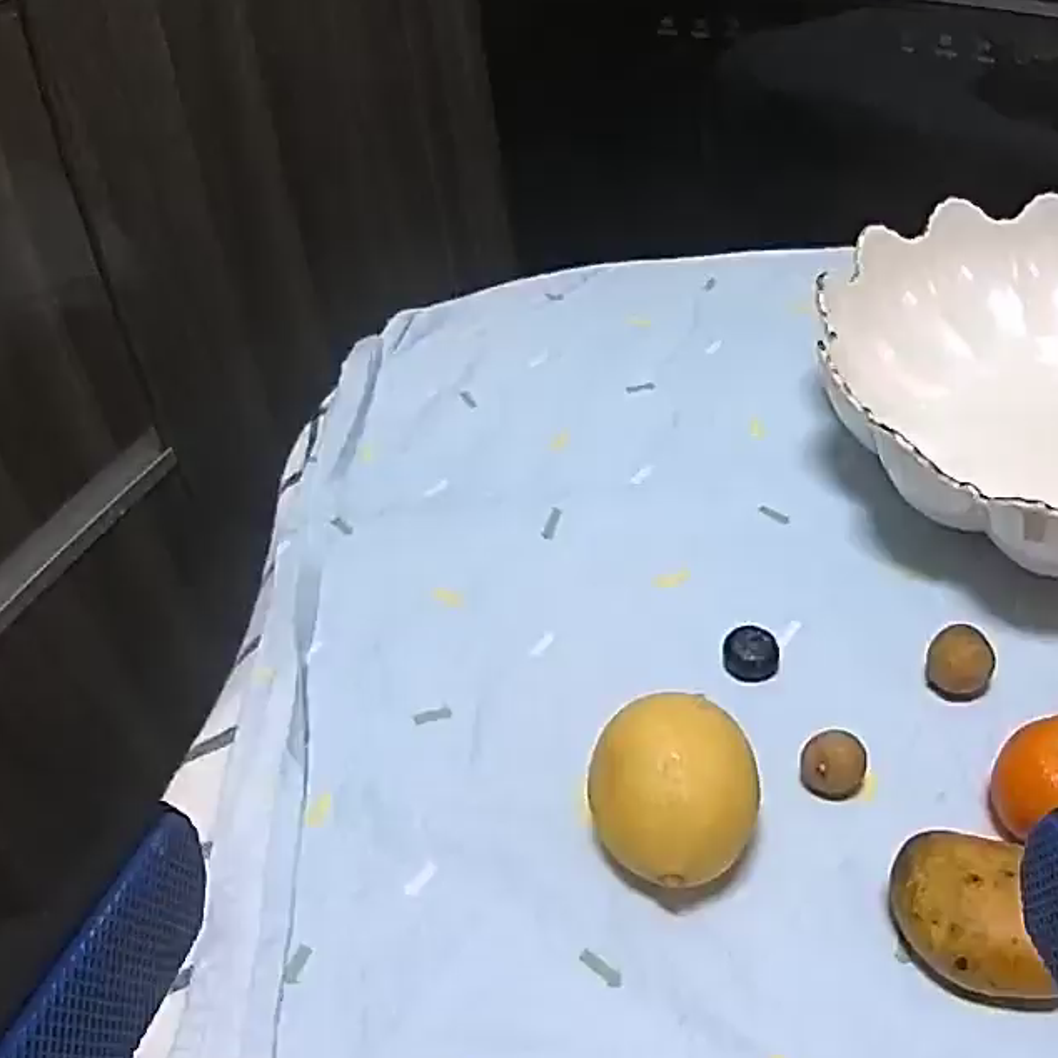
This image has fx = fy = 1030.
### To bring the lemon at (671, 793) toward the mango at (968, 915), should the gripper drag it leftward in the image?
no

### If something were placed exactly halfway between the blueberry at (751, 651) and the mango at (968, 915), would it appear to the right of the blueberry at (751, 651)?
yes

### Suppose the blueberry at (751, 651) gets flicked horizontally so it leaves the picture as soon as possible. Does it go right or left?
right

